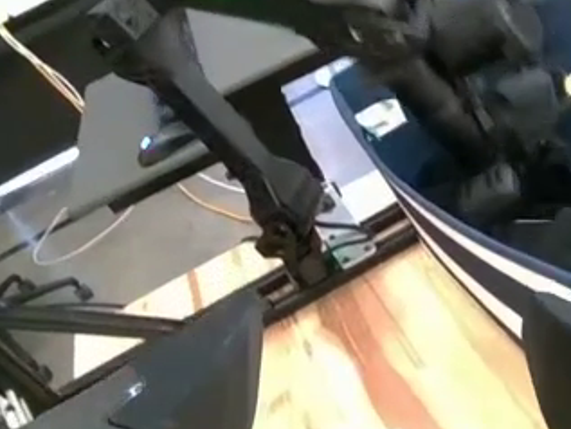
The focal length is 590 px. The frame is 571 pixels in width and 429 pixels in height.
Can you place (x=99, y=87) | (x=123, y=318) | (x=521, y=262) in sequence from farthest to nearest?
(x=99, y=87) → (x=123, y=318) → (x=521, y=262)

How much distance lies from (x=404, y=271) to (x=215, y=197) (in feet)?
6.587

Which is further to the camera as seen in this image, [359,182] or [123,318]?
[359,182]

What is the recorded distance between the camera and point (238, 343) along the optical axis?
0.087 meters

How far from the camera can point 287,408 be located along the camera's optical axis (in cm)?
64.8

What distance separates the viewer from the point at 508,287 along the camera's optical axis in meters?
0.403

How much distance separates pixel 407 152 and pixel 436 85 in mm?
188

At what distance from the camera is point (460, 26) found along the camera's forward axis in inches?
17.35

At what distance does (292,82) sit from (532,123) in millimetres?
595

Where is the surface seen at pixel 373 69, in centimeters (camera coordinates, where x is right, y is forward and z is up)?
(7.4, 48.0, 12.0)

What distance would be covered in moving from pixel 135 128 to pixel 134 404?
122.2cm

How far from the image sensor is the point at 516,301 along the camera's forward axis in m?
0.409

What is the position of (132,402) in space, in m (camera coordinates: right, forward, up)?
(-0.017, 0.066, -0.021)

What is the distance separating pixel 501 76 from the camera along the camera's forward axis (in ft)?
1.534

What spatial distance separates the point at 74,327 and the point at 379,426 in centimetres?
35.4

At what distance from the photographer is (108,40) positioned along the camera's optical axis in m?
0.565

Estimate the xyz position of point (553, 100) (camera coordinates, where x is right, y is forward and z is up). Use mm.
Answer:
(226, 471, 96)

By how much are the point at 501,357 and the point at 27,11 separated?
3.007 metres

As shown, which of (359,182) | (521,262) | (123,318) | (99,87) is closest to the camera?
(521,262)

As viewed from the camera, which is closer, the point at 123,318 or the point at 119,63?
the point at 119,63

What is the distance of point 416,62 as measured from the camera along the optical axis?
0.468 metres

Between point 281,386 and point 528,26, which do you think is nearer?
point 528,26

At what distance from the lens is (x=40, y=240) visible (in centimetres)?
304.0
